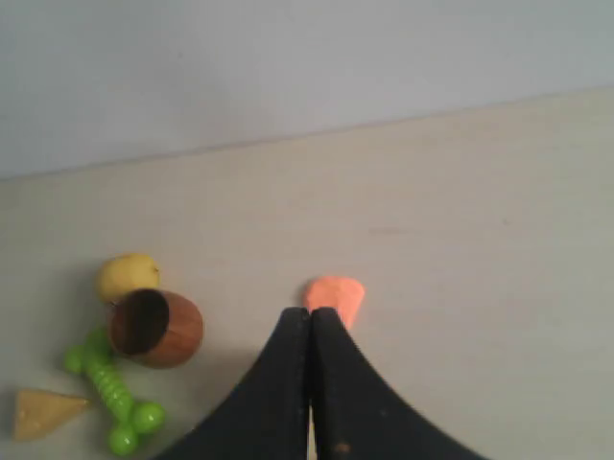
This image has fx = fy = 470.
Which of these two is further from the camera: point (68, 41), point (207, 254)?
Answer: Point (207, 254)
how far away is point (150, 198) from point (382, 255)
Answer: 11.8 inches
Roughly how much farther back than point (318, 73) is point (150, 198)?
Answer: 4.5 inches
